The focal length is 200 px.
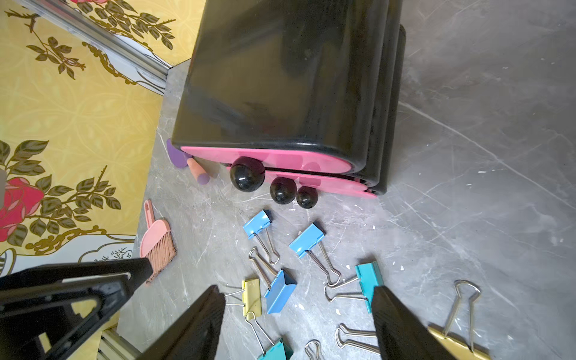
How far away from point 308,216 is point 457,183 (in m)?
0.19

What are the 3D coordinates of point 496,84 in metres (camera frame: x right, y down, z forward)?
(0.231, -0.103, 0.230)

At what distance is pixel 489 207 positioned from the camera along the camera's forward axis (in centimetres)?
21.3

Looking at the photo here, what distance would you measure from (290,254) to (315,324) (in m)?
0.09

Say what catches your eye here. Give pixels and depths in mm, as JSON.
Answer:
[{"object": "small pink brush", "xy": [157, 246], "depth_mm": 477}]

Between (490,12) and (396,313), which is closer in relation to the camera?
(396,313)

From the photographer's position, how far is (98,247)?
1.779ft

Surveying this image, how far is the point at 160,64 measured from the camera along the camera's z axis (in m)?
0.65

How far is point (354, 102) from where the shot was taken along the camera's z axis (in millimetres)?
134

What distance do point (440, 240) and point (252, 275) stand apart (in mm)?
276

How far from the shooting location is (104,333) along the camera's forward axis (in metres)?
0.52

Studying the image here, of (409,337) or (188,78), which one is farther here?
(188,78)

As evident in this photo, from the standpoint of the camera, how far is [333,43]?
0.435ft

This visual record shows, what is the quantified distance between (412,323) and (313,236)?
0.737ft

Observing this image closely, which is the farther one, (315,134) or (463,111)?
(463,111)

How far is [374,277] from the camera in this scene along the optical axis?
23.7cm

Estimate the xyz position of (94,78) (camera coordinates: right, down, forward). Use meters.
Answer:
(-0.541, -0.259, 0.548)

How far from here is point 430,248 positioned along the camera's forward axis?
231 millimetres
